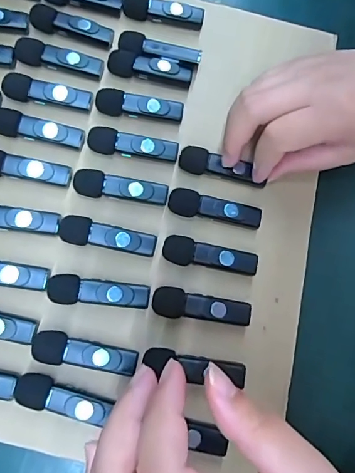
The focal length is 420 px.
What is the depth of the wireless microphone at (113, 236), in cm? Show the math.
Edge pixels: (58, 226), (156, 247)
Actual span across the line of sight ≈ 6.7 cm
Span in pixels = √((156 − 58)² + (247 − 226)²) = 100 px
Depth = focal length × actual span ÷ span in pixels = 420 × 6.7 ÷ 100 = 28.1 cm
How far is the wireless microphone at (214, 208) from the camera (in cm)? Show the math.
Edge pixels: (168, 199), (261, 217)
Actual span across the line of sight ≈ 6.7 cm
Span in pixels = √((261 − 168)² + (217 − 199)²) = 95 px
Depth = focal length × actual span ÷ span in pixels = 420 × 6.7 ÷ 95 = 29.6 cm
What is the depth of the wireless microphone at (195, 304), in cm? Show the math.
Edge pixels: (151, 301), (251, 312)
Actual span across the line of sight ≈ 6.6 cm
Span in pixels = √((251 − 151)² + (312 − 301)²) = 101 px
Depth = focal length × actual span ÷ span in pixels = 420 × 6.6 ÷ 101 = 27.4 cm
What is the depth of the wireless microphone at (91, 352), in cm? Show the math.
Edge pixels: (31, 345), (137, 361)
Actual span across the line of sight ≈ 6.7 cm
Span in pixels = √((137 − 31)² + (361 − 345)²) = 107 px
Depth = focal length × actual span ÷ span in pixels = 420 × 6.7 ÷ 107 = 26.3 cm
